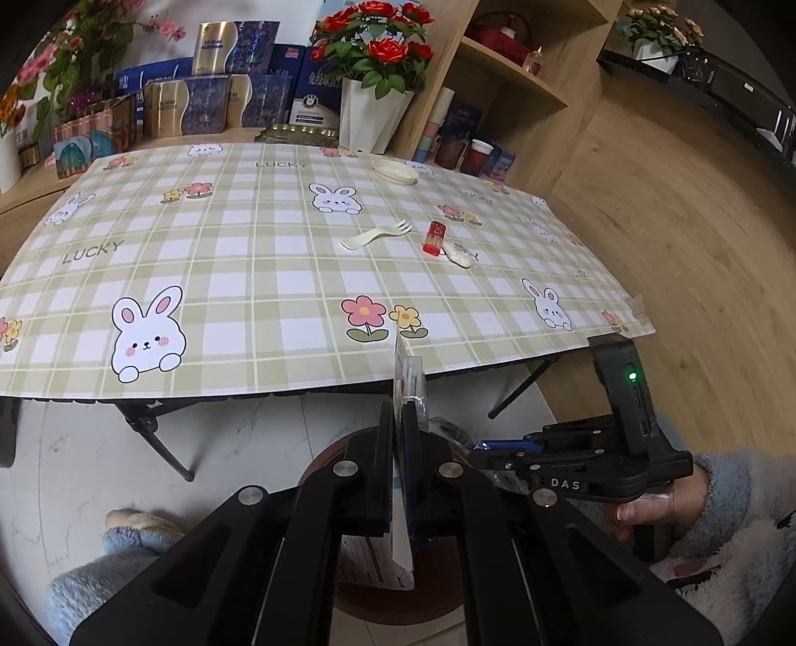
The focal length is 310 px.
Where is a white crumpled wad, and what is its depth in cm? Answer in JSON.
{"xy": [460, 254], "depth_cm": 38.2}
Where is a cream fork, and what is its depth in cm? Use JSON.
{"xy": [371, 234], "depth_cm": 36.8}
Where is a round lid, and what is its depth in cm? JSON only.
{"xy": [396, 172], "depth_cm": 56.0}
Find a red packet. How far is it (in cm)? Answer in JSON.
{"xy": [434, 238], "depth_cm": 39.9}
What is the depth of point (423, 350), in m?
0.273
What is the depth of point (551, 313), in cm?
39.5
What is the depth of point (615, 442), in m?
0.169
